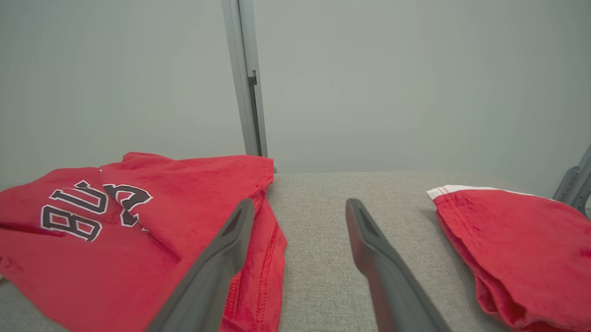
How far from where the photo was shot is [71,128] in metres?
0.671

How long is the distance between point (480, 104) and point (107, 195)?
0.818 meters

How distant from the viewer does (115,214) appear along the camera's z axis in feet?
0.827

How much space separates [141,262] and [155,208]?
57 mm

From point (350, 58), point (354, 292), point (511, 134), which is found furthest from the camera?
point (511, 134)

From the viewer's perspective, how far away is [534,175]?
2.234 ft

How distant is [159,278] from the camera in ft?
0.596

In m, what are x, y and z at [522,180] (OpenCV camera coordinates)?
(0.719, -0.012, 0.687)

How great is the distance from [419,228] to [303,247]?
0.420 ft

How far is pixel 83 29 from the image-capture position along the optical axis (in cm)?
54.5

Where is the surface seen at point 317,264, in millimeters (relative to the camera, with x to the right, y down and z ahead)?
(20, 71, 199)

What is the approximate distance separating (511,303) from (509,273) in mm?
25

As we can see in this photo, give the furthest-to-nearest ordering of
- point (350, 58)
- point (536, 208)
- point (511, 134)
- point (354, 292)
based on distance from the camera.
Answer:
point (511, 134) > point (350, 58) > point (536, 208) > point (354, 292)

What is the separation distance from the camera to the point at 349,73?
574 millimetres

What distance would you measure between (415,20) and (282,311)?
655mm

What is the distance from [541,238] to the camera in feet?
0.577

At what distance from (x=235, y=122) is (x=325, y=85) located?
268mm

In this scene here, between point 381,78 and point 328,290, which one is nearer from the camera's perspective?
point 328,290

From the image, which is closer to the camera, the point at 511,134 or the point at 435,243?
the point at 435,243

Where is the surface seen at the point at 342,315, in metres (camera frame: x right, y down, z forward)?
(0.034, 0.094, 0.161)

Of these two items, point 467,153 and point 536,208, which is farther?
point 467,153

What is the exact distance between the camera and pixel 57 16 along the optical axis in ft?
1.739

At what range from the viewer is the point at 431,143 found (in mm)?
650
